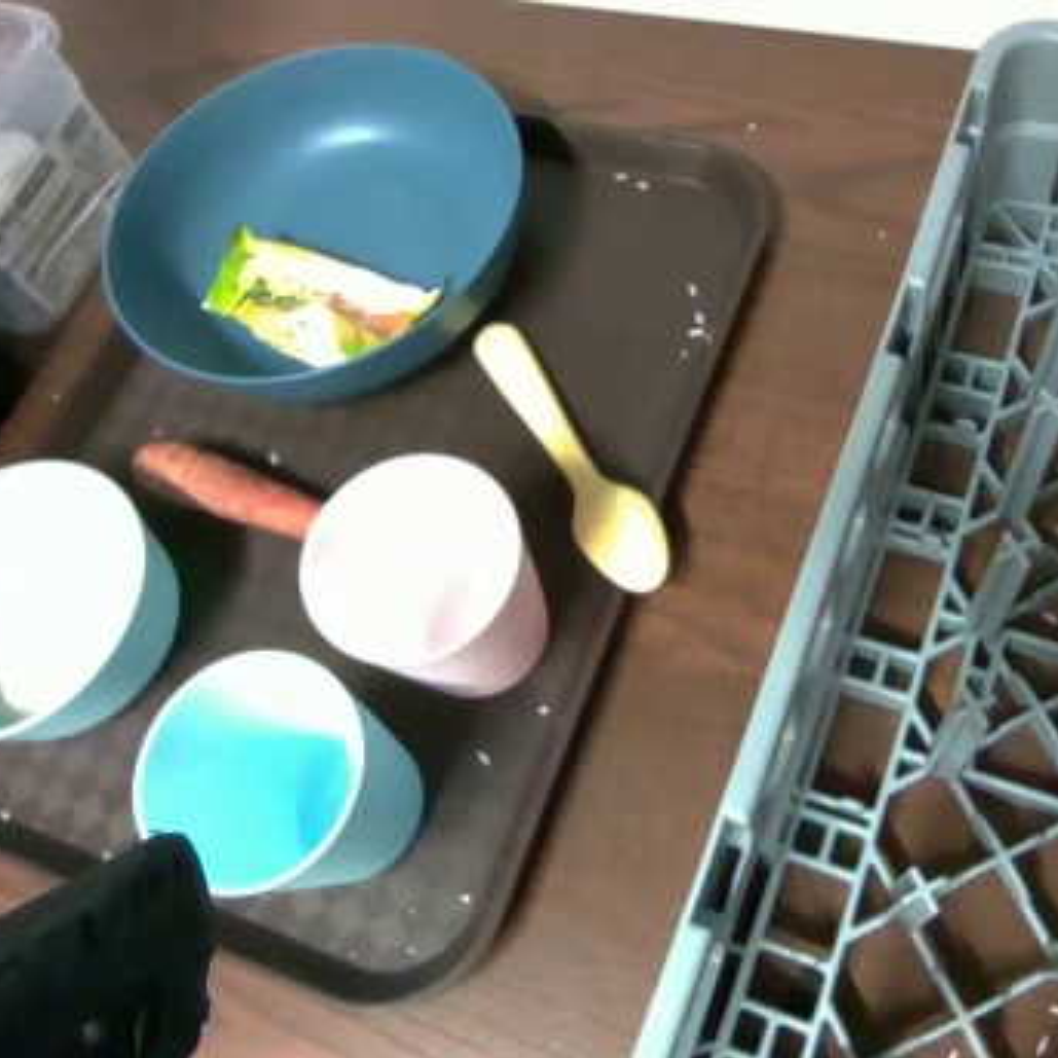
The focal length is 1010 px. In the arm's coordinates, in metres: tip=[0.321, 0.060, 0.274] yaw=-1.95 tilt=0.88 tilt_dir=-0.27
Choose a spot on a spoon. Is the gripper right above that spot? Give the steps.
Spoon: at (618, 525)
Spot straight below the gripper: (791, 998)
Gap right in the image ≈ -0.063 m
Gap up in the image ≈ 0.173 m
Image right, in the arm's axes = (cos(yaw), sin(yaw)) = (cos(-1.95), sin(-1.95)) = (-0.370, -0.929)
Image up, in the arm's axes = (-sin(yaw), cos(yaw)) = (0.929, -0.370)
Move = gap right * image right + gap up * image up = -0.063 * (-0.370, -0.929) + 0.173 * (0.929, -0.370) = (0.184, -0.005) m
Goal = tip + move = (0.321, 0.060) + (0.184, -0.005) = (0.505, 0.055) m
Distance to move = sqrt(0.184^2 + (-0.005)^2) = 0.184 m
Lined up (within 0.02 m)? 0.184 >= 0.02, so no
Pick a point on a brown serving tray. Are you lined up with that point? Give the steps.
Brown serving tray: at (652, 211)
Spot straight below the gripper: (791, 998)
Gap right in the image ≈ -0.055 m
Gap up in the image ≈ 0.355 m
Image right, in the arm's axes = (cos(yaw), sin(yaw)) = (cos(-1.95), sin(-1.95)) = (-0.370, -0.929)
Image up, in the arm's axes = (-sin(yaw), cos(yaw)) = (0.929, -0.370)
Move = gap right * image right + gap up * image up = -0.055 * (-0.370, -0.929) + 0.355 * (0.929, -0.370) = (0.350, -0.080) m
Goal = tip + move = (0.321, 0.060) + (0.350, -0.080) = (0.671, -0.020) m
Distance to move = sqrt(0.350^2 + (-0.080)^2) = 0.359 m
Lined up (within 0.02 m)? 0.359 >= 0.02, so no
